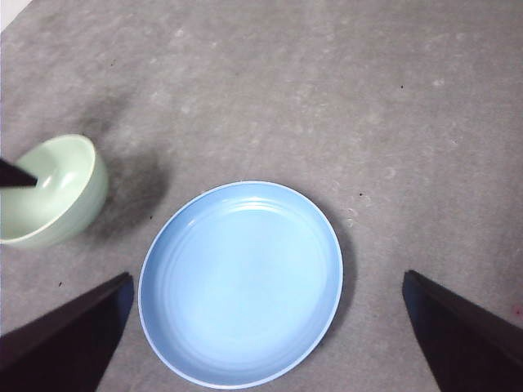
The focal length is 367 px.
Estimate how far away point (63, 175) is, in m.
0.433
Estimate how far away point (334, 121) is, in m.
0.453
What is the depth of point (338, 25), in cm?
54.3
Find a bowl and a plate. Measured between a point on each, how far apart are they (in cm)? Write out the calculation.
Bowl: pixel (54, 192), depth ≈ 43.0 cm
Plate: pixel (241, 283), depth ≈ 37.1 cm
Gap in the image plane ≈ 24.0 cm
Depth gap = 43.0 - 37.1 = 5.9 cm
Straight-line distance = √(gap in the image plane² + depth gap²) = √(24.0² + 5.9²) = 24.7 cm
